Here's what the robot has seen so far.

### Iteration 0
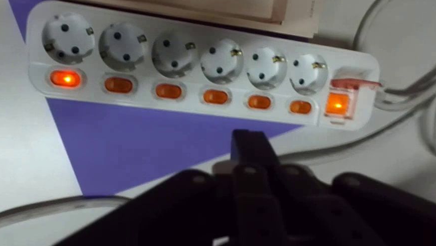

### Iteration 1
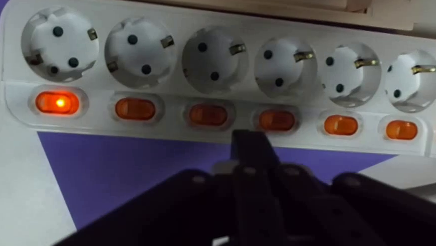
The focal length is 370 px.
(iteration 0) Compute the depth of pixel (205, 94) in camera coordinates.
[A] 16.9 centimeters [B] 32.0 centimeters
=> B
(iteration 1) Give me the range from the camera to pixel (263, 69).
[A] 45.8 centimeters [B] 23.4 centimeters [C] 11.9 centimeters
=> B
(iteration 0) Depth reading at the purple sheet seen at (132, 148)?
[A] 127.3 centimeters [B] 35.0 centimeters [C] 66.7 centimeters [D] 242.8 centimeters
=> B
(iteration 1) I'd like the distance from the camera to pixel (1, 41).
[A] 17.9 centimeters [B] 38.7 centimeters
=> A
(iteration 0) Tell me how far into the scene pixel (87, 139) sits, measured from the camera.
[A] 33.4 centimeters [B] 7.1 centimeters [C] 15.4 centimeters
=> A
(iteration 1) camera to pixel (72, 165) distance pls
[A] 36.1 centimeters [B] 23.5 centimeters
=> B
